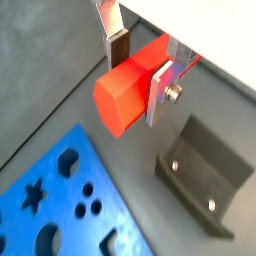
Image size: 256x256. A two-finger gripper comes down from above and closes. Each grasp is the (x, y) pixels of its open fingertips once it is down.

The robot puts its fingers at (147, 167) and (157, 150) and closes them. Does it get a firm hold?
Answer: No

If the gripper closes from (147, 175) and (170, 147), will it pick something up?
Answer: No

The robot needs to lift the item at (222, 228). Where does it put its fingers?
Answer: [[178, 207], [189, 189]]

